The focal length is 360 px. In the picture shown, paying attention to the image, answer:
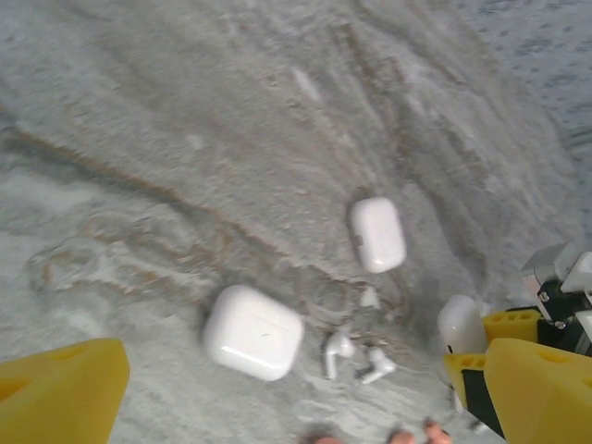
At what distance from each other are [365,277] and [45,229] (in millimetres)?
218

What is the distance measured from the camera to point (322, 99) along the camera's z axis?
0.980 ft

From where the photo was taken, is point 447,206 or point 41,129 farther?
point 447,206

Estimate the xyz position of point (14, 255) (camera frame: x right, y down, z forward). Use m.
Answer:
(-0.127, 0.015, 0.159)

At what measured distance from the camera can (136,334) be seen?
184 mm

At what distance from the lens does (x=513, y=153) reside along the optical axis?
1.755 feet

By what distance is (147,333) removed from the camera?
188 millimetres

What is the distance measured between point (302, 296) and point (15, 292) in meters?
0.160

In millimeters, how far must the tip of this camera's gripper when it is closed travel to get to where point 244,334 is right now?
114

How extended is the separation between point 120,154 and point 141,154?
0.011 metres

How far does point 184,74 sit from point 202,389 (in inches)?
7.39

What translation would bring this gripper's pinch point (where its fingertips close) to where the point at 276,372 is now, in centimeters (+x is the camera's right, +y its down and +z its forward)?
(-1.6, 5.2, 11.8)

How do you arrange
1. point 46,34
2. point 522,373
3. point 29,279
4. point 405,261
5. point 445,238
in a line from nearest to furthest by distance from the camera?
point 522,373 → point 29,279 → point 46,34 → point 405,261 → point 445,238

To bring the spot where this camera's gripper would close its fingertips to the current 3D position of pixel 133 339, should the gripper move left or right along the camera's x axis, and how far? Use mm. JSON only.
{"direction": "left", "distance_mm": 86}

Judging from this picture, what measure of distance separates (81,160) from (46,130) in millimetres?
20

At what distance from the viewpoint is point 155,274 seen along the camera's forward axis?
195 millimetres

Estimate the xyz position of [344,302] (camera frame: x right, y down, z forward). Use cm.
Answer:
(3.3, 6.0, 27.6)

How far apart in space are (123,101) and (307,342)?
0.617ft

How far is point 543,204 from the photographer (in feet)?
1.889

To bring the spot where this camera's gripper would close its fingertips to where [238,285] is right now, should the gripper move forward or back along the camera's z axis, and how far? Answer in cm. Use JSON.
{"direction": "forward", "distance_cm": 11.7}

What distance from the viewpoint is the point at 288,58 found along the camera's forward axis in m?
0.282

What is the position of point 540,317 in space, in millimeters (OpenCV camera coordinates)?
(187, 74, 279)

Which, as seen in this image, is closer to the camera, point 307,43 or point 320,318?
point 320,318

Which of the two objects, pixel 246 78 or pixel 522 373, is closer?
pixel 522 373

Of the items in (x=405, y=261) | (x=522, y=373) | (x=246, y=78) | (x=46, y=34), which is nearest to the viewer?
(x=522, y=373)

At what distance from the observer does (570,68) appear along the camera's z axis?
61.1 centimetres

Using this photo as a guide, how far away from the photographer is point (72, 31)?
0.621 ft
